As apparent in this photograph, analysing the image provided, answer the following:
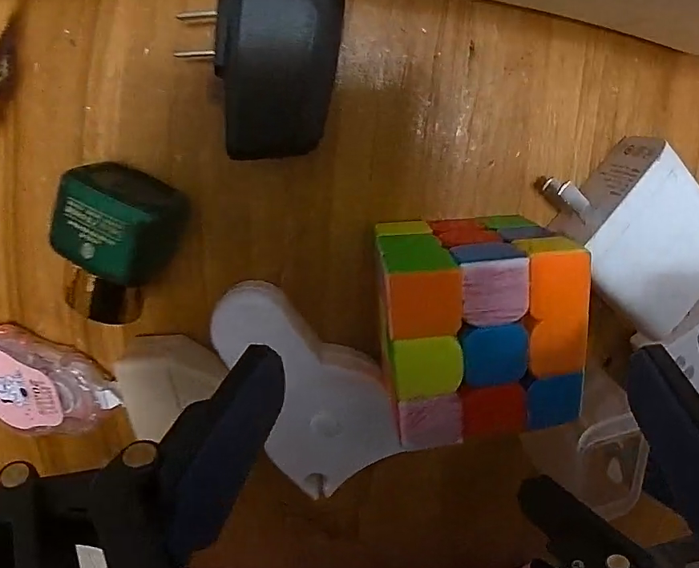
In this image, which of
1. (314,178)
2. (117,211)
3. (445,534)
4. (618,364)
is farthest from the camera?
(445,534)

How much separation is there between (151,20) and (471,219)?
0.130m

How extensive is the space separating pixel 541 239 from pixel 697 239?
0.212ft

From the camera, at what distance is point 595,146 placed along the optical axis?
15.6 cm

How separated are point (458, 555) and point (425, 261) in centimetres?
17.7

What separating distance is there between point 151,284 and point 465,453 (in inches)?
5.54

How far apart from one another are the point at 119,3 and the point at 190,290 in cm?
10.4

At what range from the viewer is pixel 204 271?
0.169 meters

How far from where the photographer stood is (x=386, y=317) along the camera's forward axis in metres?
0.126

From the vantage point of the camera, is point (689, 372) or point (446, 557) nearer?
point (689, 372)

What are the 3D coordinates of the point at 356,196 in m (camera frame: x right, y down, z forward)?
(0.002, -0.029, 0.161)

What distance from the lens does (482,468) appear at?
20.0 cm

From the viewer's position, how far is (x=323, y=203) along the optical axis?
0.529ft

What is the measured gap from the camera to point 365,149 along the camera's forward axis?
0.156 meters

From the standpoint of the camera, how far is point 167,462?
0.078 meters

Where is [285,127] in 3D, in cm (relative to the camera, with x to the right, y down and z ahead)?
(-1.9, -4.3, 13.2)

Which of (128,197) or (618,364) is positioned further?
(618,364)

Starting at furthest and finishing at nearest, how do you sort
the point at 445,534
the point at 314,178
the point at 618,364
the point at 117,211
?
the point at 445,534 > the point at 618,364 > the point at 314,178 > the point at 117,211

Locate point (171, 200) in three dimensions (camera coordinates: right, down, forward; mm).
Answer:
(-56, -24, 145)

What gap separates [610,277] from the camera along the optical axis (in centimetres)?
14.0

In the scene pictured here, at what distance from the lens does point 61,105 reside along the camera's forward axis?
149mm

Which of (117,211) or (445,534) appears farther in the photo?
(445,534)

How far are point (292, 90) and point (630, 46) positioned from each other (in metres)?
0.123
